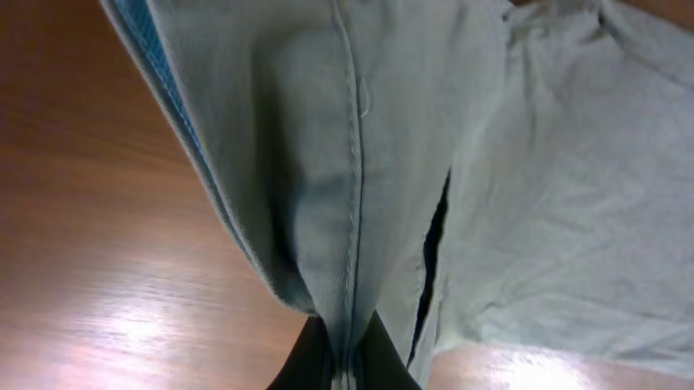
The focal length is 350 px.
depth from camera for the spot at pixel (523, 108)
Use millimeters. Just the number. 327
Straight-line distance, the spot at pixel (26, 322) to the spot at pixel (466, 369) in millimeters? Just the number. 472
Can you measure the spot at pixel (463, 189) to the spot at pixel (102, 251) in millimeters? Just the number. 369
